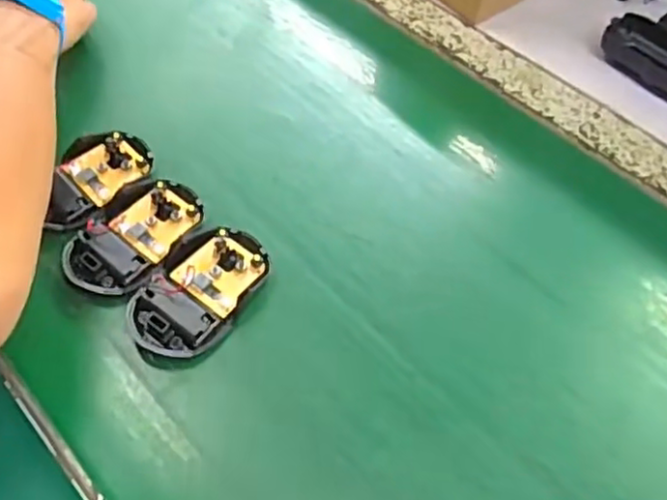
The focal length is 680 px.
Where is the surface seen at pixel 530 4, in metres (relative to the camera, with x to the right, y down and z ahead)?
(0.177, -0.225, 0.613)

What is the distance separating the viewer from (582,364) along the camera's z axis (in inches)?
16.82

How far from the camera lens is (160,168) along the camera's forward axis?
473 millimetres

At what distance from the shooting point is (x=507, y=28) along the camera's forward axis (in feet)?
1.939

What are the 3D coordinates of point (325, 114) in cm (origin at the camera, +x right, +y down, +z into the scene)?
(-0.8, -10.7, 52.1)

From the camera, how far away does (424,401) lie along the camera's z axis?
1.311 feet

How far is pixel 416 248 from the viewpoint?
45.8 cm

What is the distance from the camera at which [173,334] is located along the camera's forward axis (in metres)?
0.398

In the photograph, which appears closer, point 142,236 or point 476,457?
point 476,457

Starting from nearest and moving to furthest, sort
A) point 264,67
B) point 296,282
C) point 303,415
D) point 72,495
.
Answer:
point 72,495, point 303,415, point 296,282, point 264,67

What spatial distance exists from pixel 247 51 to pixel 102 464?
0.338 metres

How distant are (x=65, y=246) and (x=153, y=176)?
0.261 feet

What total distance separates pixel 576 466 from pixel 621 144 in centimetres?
25.3

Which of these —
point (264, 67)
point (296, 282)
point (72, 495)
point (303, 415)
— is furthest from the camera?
point (264, 67)

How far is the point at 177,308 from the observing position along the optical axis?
0.404 meters

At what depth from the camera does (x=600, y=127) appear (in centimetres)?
53.5

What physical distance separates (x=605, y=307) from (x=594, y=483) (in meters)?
0.112

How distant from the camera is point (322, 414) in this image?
1.289 ft

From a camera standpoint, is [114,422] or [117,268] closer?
[114,422]

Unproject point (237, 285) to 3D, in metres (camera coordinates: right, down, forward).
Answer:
(-0.061, 0.021, 0.422)

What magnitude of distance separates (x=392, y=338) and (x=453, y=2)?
0.331 metres

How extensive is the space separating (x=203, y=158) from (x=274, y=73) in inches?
4.14
